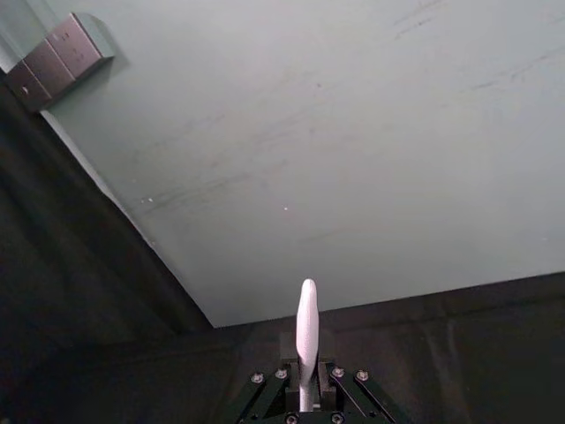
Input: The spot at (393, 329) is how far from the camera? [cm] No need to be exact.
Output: 41
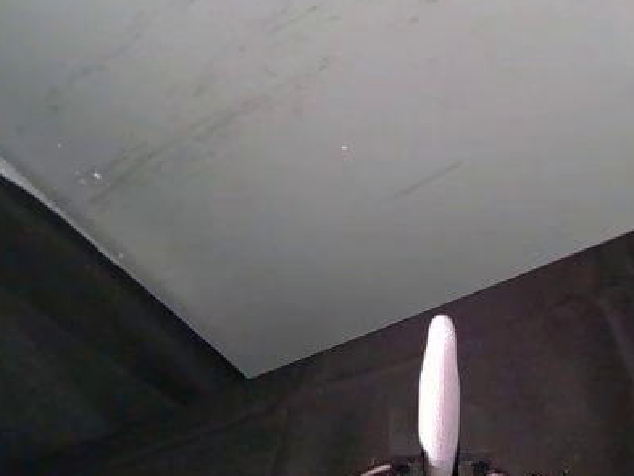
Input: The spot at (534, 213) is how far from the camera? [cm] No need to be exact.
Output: 77
